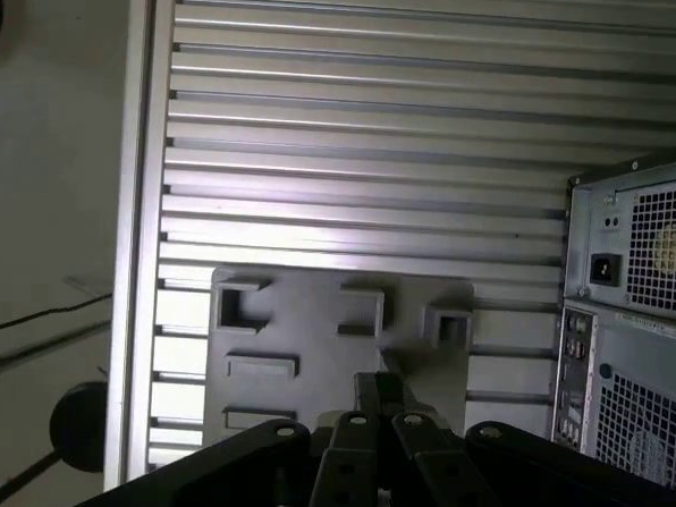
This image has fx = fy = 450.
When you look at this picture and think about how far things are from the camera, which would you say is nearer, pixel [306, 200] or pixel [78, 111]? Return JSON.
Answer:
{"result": "pixel [306, 200]"}
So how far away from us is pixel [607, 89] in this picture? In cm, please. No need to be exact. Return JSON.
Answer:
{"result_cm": 37}
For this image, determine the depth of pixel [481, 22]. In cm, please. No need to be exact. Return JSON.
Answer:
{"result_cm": 37}
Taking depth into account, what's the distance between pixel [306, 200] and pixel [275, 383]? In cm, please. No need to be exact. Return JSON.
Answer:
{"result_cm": 15}
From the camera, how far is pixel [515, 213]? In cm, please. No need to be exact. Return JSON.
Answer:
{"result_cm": 37}
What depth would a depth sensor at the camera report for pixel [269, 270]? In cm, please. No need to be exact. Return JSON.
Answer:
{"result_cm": 37}
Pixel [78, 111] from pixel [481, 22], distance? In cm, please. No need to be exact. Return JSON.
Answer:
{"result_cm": 116}
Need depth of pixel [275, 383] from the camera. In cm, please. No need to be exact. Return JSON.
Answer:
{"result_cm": 37}
